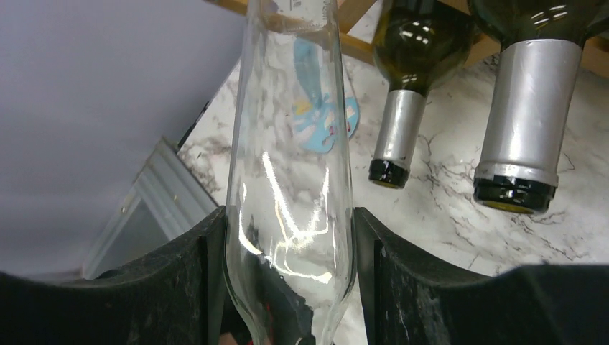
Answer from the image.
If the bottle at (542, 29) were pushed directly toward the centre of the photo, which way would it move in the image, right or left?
left

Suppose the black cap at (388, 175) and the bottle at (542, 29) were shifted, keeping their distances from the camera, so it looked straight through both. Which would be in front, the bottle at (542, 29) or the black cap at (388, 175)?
the bottle

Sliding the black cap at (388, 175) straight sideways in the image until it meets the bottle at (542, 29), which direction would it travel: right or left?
right

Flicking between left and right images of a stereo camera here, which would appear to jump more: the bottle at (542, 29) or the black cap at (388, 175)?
the bottle

